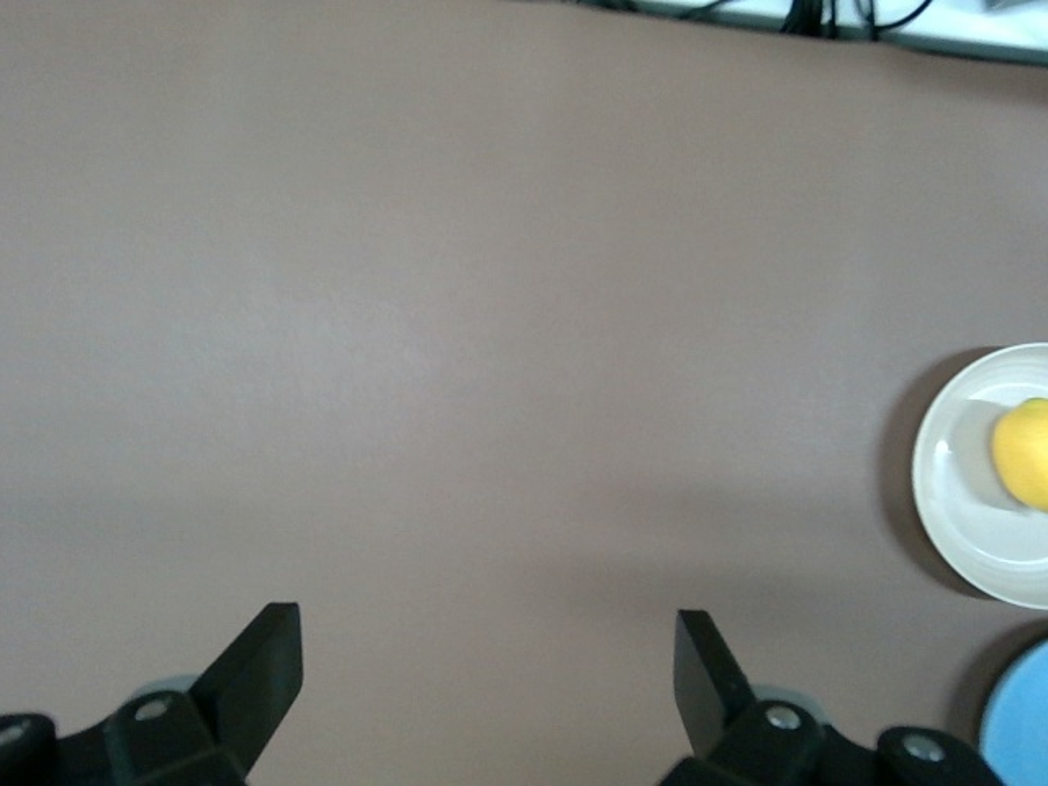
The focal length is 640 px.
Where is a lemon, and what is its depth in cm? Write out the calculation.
Pixel: (1020, 433)
Opposite edges: (1019, 405), (1019, 500)
Size in the image = 500 - 405 = 95 px
Actual size ~ 7.0 cm
Distance = focal length * actual size / size in the image = 640 * 7.0 / 95 = 47.2 cm
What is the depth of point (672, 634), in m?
0.48
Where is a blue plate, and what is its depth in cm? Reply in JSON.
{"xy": [1012, 740], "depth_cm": 47.4}
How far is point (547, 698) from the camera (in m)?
0.48
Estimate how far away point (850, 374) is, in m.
0.49
